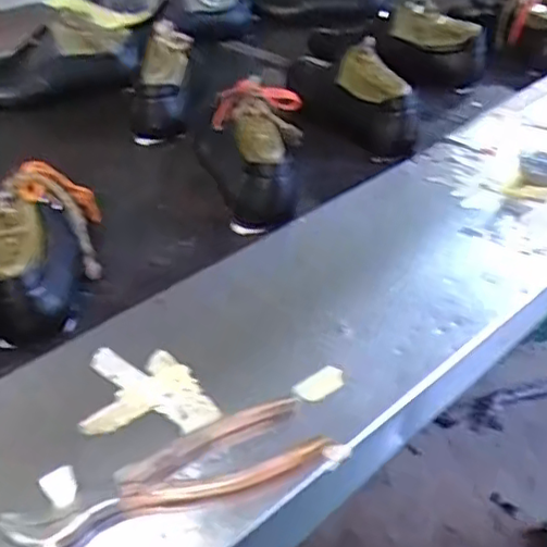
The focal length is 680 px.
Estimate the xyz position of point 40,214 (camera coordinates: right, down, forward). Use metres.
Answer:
(-0.205, -0.052, 0.606)

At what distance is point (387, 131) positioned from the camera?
2.626 ft

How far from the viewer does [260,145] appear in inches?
26.95

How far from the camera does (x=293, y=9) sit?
1.242 m

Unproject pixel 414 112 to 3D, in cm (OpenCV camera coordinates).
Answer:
(16.4, -18.7, 79.8)

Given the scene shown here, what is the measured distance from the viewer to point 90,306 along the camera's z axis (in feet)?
2.054

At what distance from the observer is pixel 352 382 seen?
0.492 metres

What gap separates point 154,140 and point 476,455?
28.44 inches

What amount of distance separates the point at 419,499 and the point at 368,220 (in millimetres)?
597

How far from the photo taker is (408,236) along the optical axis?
2.059ft

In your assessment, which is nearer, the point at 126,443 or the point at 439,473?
the point at 126,443

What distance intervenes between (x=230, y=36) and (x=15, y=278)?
0.738 metres

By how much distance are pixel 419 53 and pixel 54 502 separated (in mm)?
784

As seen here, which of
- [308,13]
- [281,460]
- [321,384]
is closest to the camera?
[281,460]

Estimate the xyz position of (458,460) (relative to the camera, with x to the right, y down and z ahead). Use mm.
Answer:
(303, 307, 1113)

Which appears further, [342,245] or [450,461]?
[450,461]

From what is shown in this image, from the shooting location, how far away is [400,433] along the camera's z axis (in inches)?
19.59

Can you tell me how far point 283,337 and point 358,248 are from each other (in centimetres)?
12.1

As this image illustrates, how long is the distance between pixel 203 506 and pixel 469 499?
30.19 inches

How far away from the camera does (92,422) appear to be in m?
0.461

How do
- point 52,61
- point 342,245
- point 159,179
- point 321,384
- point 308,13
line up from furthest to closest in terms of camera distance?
point 308,13
point 52,61
point 159,179
point 342,245
point 321,384

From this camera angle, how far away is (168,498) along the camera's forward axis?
16.24 inches

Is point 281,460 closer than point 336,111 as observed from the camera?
Yes
